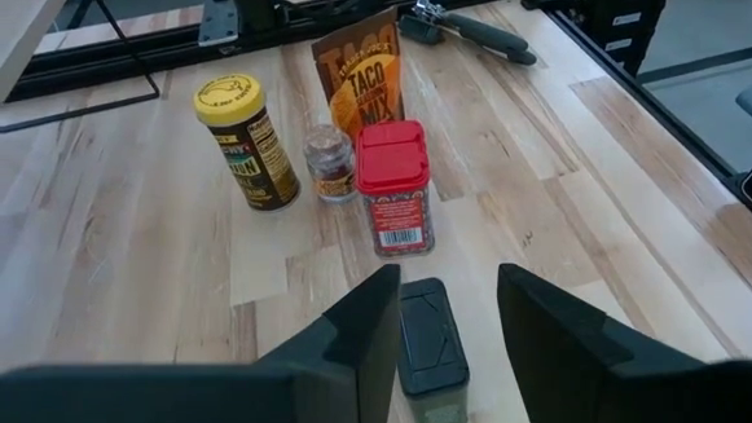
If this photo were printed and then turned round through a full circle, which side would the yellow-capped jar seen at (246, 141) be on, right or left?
left

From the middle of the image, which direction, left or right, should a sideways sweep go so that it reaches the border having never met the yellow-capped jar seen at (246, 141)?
right

